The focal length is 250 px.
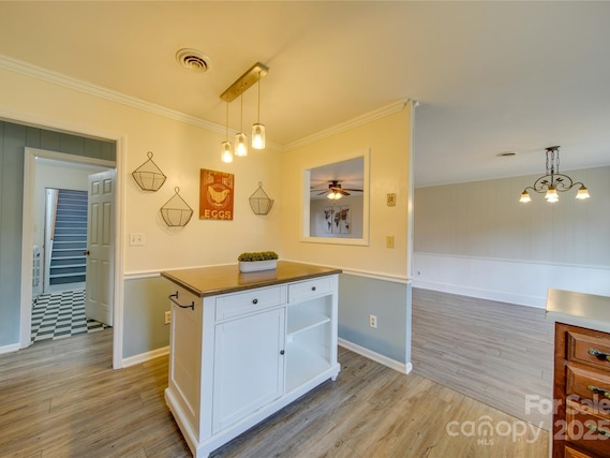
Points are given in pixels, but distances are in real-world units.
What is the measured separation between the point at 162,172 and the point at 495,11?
8.80 feet

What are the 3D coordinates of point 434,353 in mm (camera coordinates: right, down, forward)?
(1352, 1312, 2695)

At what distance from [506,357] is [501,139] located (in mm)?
2465

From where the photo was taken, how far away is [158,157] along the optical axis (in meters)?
2.36

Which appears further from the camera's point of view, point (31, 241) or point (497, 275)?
point (497, 275)

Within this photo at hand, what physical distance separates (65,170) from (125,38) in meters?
4.21

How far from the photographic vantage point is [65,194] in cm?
467

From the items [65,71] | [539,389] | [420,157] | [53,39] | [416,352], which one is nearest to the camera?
[53,39]

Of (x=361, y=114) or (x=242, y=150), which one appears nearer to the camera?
(x=242, y=150)

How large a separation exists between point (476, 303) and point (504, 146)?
9.24ft

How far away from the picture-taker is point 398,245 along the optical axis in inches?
93.1

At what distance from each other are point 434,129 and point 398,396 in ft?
8.81

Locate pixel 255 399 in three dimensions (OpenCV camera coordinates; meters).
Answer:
(-0.32, 1.07, 1.55)

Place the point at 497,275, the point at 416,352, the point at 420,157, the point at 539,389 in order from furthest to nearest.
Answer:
the point at 497,275
the point at 420,157
the point at 416,352
the point at 539,389

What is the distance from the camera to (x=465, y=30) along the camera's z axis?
1.48 m

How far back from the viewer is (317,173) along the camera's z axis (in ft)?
14.9

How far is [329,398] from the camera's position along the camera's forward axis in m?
1.91

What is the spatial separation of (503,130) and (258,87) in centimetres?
270

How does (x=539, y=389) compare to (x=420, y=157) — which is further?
(x=420, y=157)

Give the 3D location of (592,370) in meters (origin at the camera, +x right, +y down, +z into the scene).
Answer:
(1.17, 0.58, 1.08)

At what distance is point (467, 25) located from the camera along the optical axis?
1441mm

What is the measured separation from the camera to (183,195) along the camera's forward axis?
2550 millimetres

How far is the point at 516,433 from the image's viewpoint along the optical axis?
1665mm
